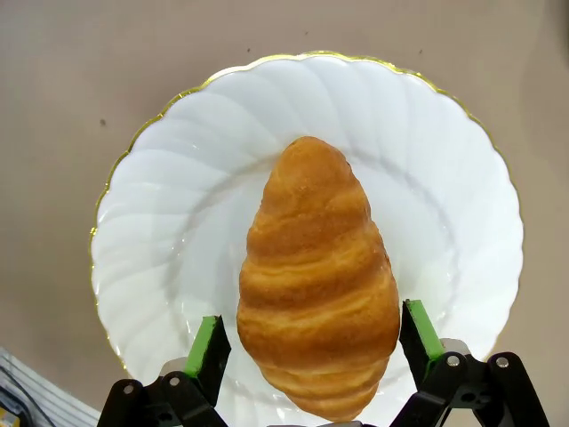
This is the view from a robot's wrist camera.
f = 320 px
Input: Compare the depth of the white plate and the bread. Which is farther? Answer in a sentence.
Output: That's the white plate.
